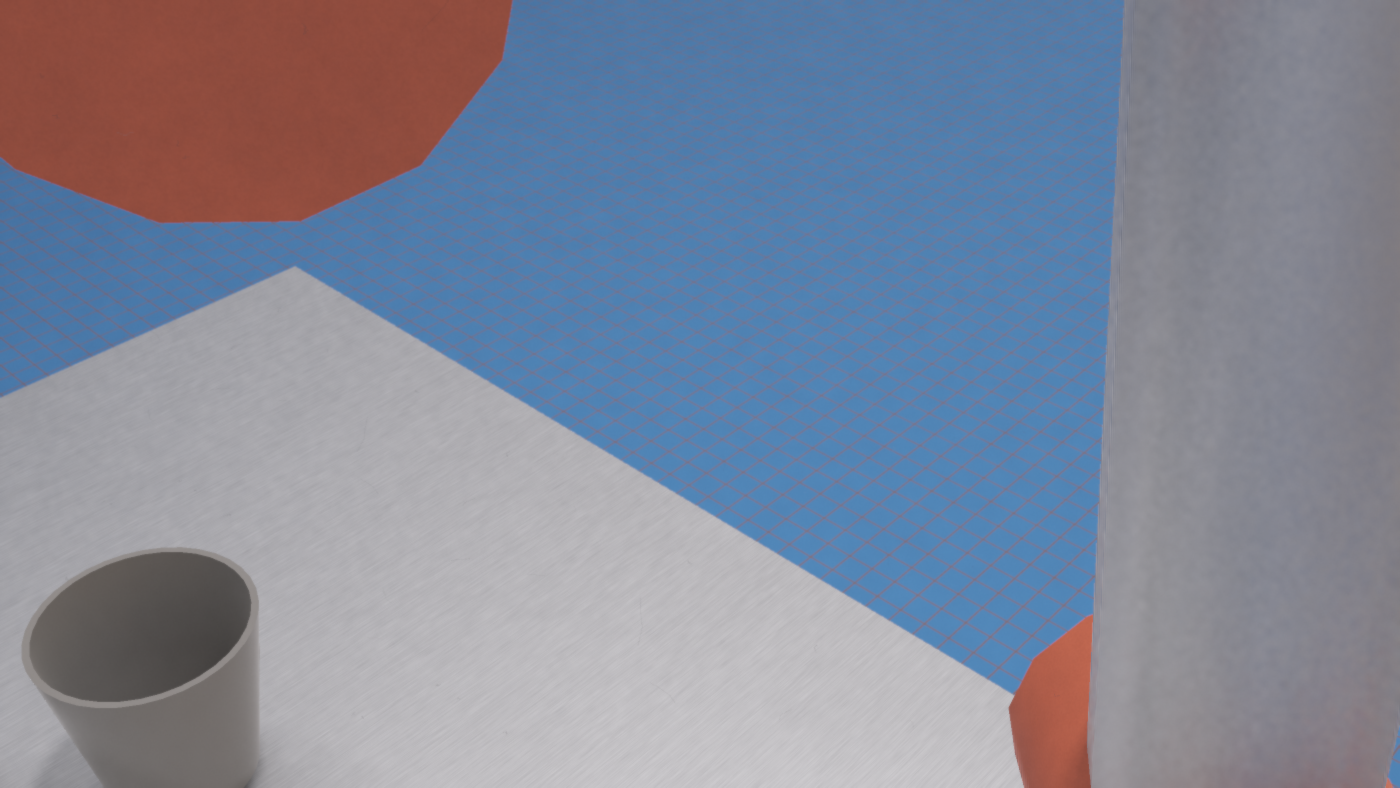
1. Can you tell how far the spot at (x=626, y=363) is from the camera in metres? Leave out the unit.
2.529
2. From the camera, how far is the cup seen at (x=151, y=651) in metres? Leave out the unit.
0.654
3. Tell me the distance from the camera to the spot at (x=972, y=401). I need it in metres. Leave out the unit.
2.439
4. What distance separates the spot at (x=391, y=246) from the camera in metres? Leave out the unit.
2.852
